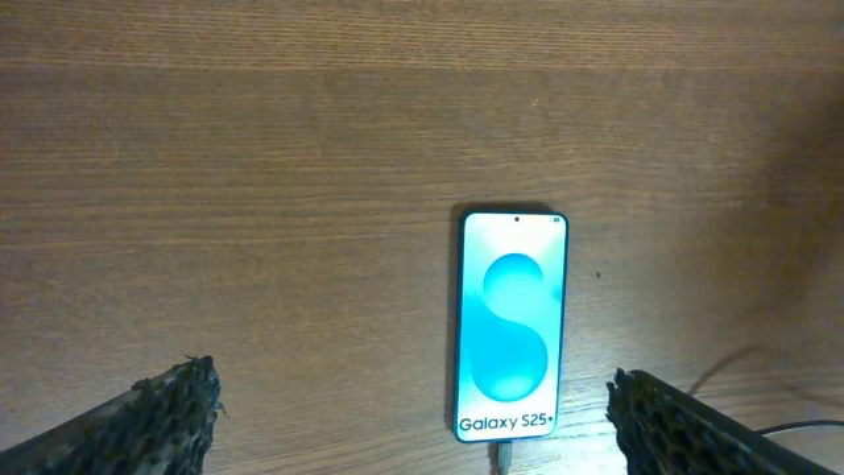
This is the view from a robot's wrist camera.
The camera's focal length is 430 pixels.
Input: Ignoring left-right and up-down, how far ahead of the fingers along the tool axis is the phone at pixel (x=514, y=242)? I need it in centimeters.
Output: 18.7 centimetres
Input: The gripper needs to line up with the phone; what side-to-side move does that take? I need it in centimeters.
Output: 6.2 centimetres right
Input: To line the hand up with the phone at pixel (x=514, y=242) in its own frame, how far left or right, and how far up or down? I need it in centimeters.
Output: 6.2 centimetres right / 5.7 centimetres down
